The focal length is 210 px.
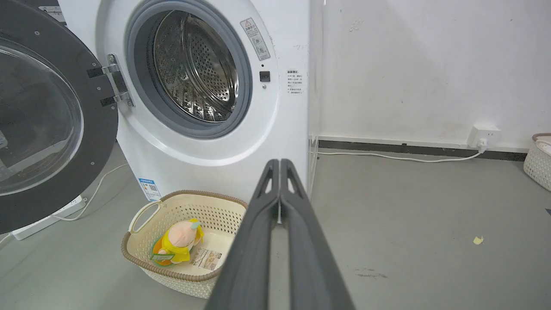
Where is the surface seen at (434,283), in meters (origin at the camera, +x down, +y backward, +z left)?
(0.334, -0.520, -0.411)

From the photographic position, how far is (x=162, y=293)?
0.55m

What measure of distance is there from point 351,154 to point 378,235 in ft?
1.53

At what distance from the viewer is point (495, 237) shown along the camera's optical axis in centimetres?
60.3

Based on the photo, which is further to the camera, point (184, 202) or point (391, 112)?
point (391, 112)

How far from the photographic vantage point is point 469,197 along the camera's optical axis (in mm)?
742

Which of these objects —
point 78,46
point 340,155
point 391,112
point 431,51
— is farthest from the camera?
point 340,155

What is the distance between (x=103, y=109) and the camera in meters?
0.53

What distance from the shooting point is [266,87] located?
18.56 inches

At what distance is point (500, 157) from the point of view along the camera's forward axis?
2.952 ft

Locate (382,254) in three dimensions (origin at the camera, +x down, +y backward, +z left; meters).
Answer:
(0.293, -0.601, -0.312)

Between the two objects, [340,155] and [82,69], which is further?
[340,155]

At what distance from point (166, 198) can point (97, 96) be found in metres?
0.33

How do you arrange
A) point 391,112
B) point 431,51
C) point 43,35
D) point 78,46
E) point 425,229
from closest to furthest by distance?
point 43,35
point 78,46
point 425,229
point 431,51
point 391,112

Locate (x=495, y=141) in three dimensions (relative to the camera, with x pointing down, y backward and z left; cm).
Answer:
(-4.4, -84.6, -92.5)

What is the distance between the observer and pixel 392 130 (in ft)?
3.19

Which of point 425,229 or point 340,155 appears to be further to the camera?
point 340,155

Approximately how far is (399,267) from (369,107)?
0.65 meters

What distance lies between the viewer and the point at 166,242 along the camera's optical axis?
0.54 m

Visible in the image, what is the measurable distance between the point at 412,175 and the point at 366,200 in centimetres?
26.9

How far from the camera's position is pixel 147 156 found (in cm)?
67.4

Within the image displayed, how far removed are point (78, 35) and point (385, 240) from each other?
101.2cm

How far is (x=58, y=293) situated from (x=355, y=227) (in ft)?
2.95
